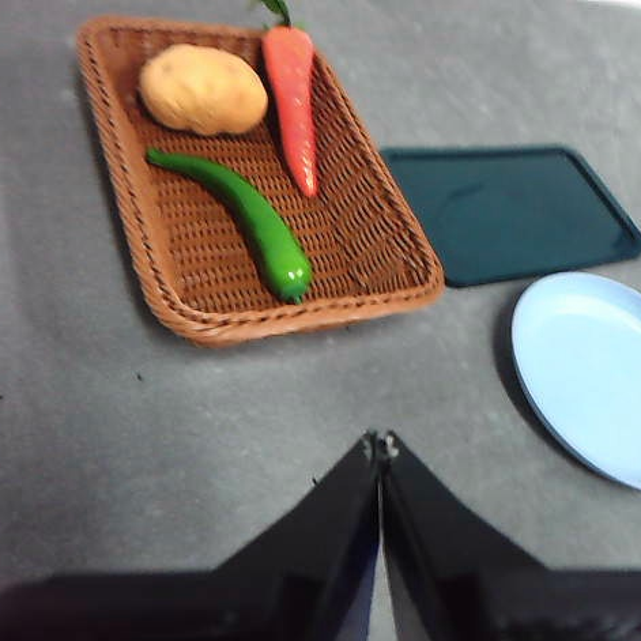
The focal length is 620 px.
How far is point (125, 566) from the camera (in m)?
0.314
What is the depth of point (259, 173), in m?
0.490
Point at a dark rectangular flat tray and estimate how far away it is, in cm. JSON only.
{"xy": [512, 211], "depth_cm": 59.7}
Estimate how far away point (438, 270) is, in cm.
43.0
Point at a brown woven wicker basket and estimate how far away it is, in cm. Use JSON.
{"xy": [119, 165], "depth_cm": 37.9}
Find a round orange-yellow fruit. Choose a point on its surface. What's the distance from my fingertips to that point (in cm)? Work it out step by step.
Where the fingertips would meet: at (380, 452), depth ≈ 13.3 cm
Round orange-yellow fruit: at (203, 89), depth ≈ 45.0 cm
Ahead = object depth − fingertip depth = 45.0 − 13.3 = 31.7 cm
Right of the fingertips ≈ -12.8 cm
Down from the fingertips ≈ -20.0 cm
Distance = √(ahead² + right² + down²) = √(31.7² + (-12.8)² + (-20.0)²) = 39.6 cm
